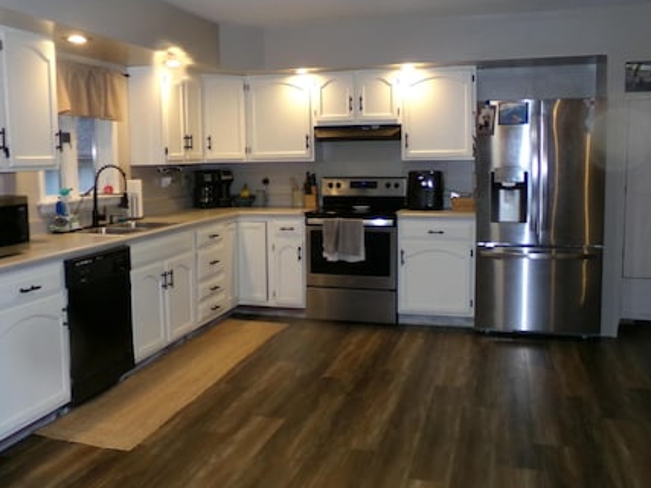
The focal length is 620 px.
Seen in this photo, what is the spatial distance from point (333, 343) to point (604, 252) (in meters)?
2.09

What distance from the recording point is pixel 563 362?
13.6 feet

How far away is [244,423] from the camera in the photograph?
10.6ft

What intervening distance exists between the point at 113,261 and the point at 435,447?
2.02 metres

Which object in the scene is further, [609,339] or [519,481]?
[609,339]

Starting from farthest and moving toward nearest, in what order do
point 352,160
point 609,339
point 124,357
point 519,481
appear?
point 352,160
point 609,339
point 124,357
point 519,481

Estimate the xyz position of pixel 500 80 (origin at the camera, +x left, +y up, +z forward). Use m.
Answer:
(-1.47, 1.37, 5.18)

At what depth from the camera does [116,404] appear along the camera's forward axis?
3448 millimetres

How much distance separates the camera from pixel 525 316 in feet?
15.4

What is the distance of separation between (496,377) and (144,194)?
2.98 metres

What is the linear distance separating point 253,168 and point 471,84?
214 cm

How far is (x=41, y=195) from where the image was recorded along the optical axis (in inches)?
154

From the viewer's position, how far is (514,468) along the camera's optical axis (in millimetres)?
2767

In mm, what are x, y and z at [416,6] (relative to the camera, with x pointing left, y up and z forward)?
(-636, 1652, 4282)

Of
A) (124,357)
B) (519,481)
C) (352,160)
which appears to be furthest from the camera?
(352,160)

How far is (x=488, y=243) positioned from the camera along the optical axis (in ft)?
15.3

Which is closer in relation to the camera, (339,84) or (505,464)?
(505,464)

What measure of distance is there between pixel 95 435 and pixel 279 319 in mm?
2293

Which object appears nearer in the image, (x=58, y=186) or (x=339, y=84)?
(x=58, y=186)

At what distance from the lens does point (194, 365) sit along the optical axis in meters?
4.09

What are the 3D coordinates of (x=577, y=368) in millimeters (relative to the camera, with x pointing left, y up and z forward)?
(-1608, -792, 4033)

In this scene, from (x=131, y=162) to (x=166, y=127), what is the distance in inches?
14.9

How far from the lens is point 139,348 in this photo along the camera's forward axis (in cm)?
388
